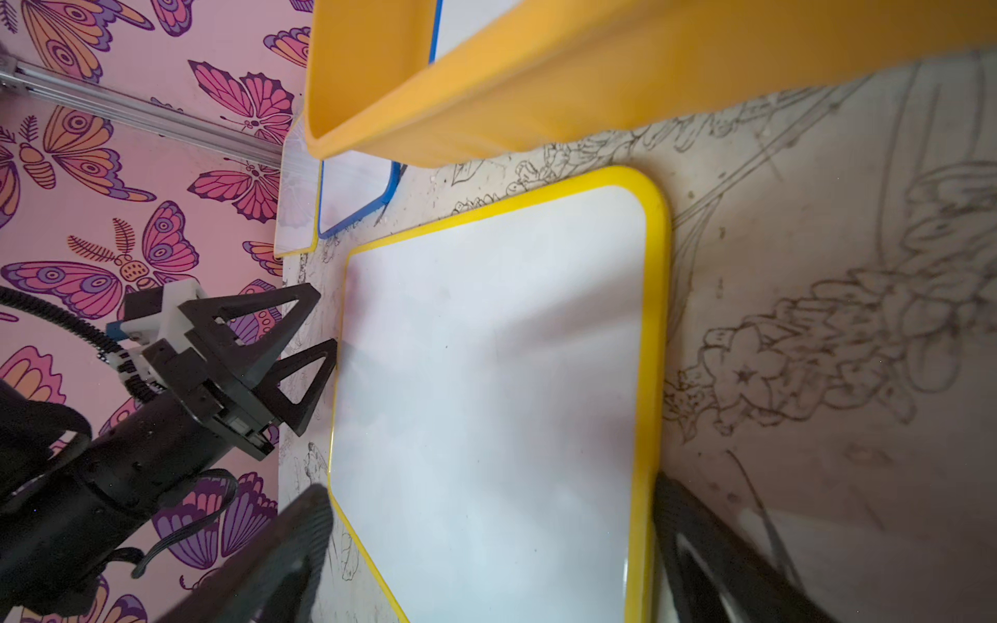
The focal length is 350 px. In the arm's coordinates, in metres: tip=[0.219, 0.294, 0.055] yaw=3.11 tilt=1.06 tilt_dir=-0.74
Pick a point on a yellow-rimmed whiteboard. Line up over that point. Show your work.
Yellow-rimmed whiteboard: pixel (500, 370)
Going straight down, the gripper lands at: (589, 477)
Error right in the image ~ -0.044 m
Error up in the image ~ 0.032 m
Image right, in the arm's axes = (cos(yaw), sin(yaw)) = (cos(3.11), sin(3.11)) = (-1.000, 0.032)
Image up, in the arm's axes = (-sin(yaw), cos(yaw)) = (-0.032, -1.000)
Move = error right * image right + error up * image up = -0.044 * (-1.000, 0.032) + 0.032 * (-0.032, -1.000) = (0.043, -0.033) m
Target = tip + move = (0.219, 0.294) + (0.043, -0.033) = (0.262, 0.261) m
Length of the move = sqrt(0.043**2 + (-0.033)**2) = 0.054 m
Lined up already (within 0.02 m)? 0.054 >= 0.02, so no
